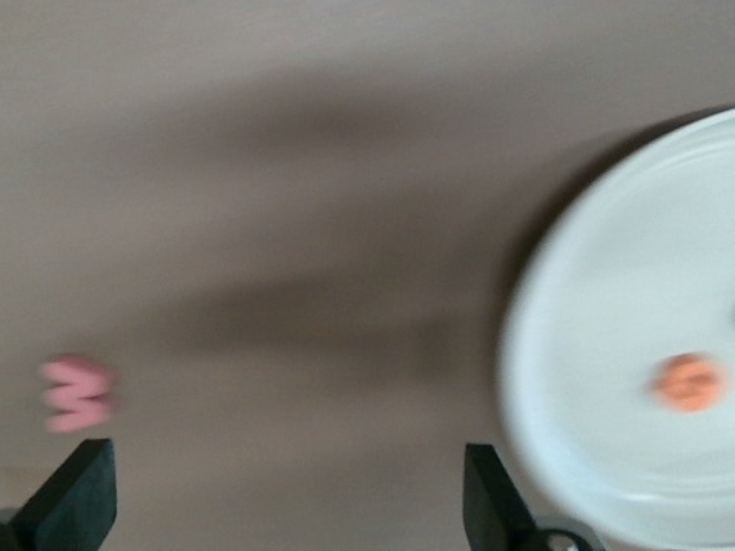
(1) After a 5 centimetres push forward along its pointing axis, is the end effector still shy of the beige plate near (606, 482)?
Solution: yes
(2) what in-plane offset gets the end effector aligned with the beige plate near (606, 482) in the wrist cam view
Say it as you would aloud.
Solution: right: thirteen centimetres, then down: six centimetres
